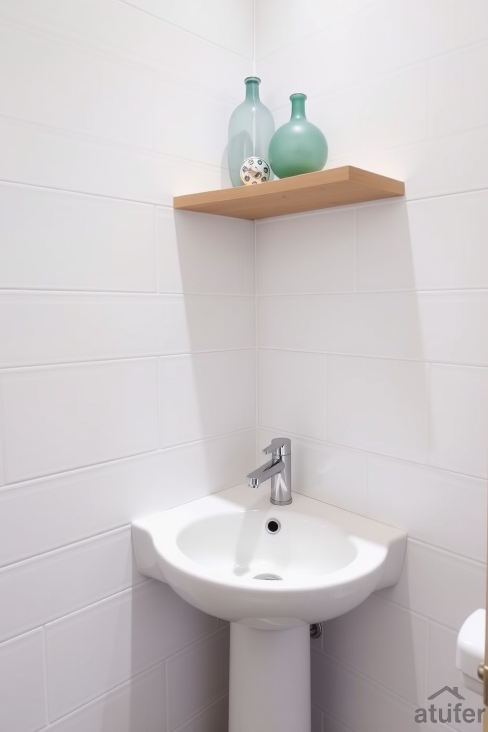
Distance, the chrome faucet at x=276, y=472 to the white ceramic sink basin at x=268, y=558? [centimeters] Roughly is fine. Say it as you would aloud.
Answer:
Nineteen centimetres.
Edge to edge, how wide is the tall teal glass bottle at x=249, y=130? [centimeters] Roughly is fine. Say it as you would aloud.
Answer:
Nine centimetres.
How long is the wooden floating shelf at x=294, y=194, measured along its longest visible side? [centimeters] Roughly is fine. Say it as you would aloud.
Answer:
Forty-four centimetres.
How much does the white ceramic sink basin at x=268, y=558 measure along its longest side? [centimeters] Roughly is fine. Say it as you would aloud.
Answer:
Fifty-four centimetres.
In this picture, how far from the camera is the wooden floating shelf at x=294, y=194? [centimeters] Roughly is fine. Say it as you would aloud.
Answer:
One hundred forty-nine centimetres.
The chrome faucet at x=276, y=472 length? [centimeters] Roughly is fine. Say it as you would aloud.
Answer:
Fifteen centimetres.
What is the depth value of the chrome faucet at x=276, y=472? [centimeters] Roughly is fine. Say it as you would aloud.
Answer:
One hundred sixty-three centimetres.
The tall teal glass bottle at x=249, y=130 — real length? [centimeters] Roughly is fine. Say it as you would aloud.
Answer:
Twenty-three centimetres.
